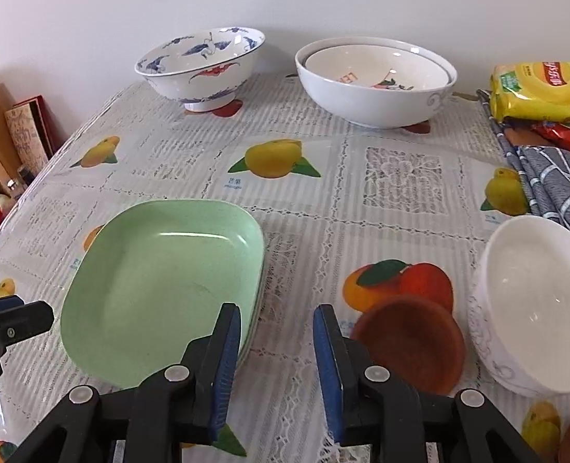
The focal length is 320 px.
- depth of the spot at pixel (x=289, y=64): 46 cm
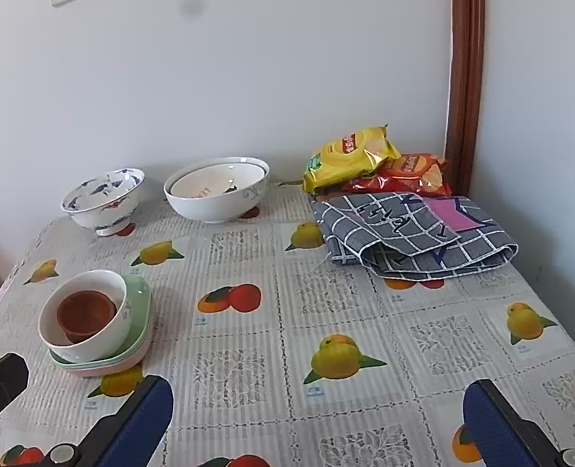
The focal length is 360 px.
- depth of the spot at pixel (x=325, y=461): 26 cm
